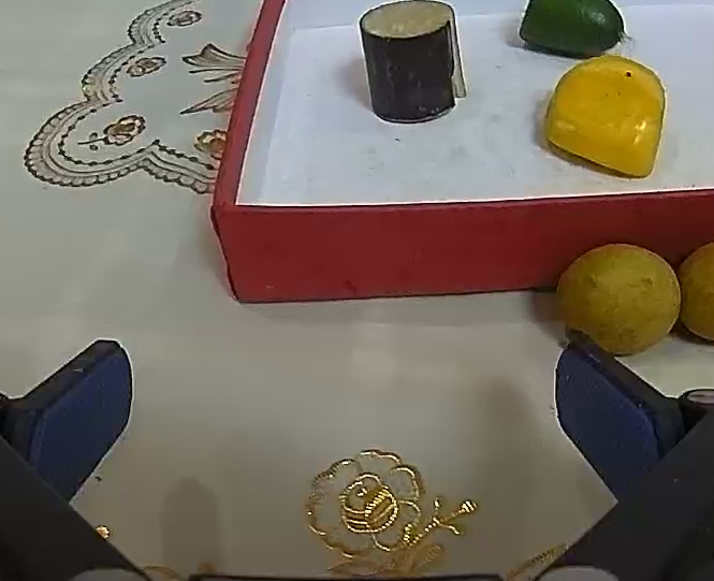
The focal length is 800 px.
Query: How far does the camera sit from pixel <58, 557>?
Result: 0.067 metres
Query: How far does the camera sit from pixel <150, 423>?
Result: 0.193 metres
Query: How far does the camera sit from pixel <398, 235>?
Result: 0.202 metres
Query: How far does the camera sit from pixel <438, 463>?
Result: 0.179 metres
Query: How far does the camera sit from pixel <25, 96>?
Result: 0.333 metres
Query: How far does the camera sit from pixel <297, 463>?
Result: 0.183 metres
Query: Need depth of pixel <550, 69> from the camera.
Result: 0.303 metres
